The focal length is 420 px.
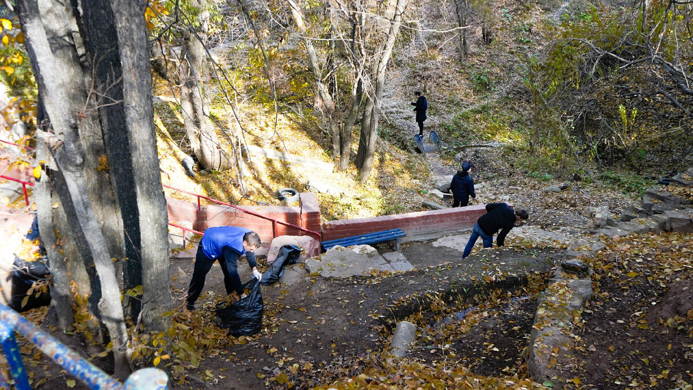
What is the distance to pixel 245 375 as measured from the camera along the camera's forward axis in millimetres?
4391

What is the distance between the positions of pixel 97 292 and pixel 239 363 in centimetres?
164

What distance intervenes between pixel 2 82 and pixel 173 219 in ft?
16.8

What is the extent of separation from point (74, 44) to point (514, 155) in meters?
15.3

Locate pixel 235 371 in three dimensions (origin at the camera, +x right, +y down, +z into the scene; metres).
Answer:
(-1.18, 1.88, 4.44)

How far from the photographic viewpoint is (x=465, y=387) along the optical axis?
389 centimetres

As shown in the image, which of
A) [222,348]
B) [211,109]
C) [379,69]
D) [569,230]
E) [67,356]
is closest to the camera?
[67,356]

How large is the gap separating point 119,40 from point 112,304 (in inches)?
81.6

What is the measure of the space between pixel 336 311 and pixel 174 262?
3274 millimetres

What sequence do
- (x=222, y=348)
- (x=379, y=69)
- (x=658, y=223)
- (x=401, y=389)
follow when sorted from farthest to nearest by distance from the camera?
1. (x=379, y=69)
2. (x=658, y=223)
3. (x=222, y=348)
4. (x=401, y=389)

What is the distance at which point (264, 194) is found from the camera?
1105 centimetres

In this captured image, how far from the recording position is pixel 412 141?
55.7 ft

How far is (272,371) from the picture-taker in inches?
179

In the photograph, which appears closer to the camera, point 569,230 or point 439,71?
point 569,230

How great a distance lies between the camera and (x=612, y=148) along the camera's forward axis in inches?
536

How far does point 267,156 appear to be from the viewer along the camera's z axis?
12.5 metres

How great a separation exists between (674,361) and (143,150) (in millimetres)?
5350

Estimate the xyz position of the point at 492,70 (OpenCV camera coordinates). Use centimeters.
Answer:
(783, -664, 2227)

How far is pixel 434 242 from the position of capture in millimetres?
9430

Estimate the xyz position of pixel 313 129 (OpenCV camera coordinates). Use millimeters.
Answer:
(-1153, -2306, 14719)

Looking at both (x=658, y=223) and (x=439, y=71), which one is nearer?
(x=658, y=223)

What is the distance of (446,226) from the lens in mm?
10070

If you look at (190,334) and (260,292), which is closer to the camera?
(190,334)
